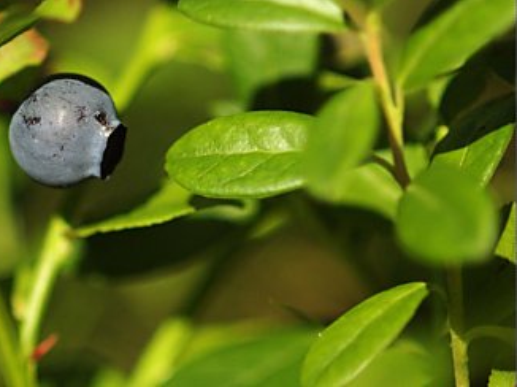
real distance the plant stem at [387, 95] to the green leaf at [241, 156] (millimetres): 10
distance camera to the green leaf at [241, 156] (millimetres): 129
